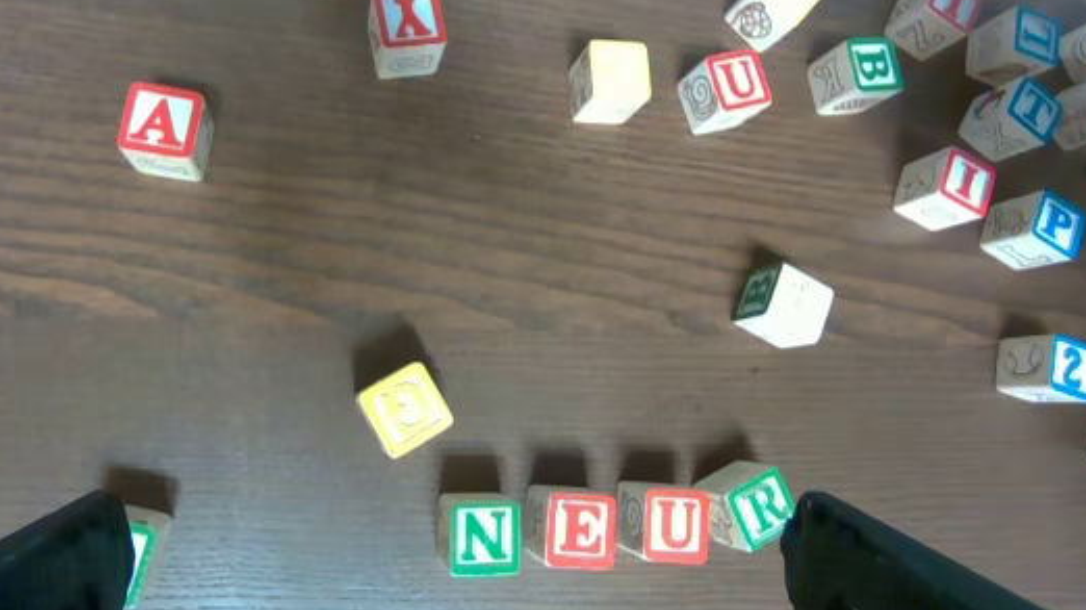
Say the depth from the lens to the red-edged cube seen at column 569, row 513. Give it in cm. ~28.5 centimeters
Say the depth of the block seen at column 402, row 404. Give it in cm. ~27.9 centimeters
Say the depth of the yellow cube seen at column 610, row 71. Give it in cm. ~32.1 centimeters
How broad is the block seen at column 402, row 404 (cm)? ~3.0 centimeters
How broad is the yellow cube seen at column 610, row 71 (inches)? ~1.5 inches
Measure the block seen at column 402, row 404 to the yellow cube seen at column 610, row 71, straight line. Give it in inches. ~7.2 inches
